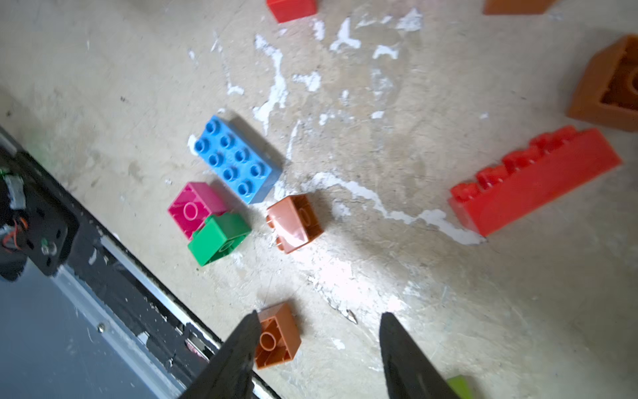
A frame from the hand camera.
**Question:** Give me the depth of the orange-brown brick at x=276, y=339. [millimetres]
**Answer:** about 164 mm

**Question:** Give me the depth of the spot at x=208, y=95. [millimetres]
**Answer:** about 194 mm

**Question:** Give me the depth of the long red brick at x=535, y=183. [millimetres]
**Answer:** about 109 mm

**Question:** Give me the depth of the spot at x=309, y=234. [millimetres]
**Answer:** about 151 mm

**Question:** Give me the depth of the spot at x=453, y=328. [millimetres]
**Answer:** about 151 mm

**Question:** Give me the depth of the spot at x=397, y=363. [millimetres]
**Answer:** about 77 mm

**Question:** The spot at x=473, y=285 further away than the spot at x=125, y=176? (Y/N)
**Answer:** N

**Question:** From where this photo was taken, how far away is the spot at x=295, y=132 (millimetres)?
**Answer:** about 174 mm

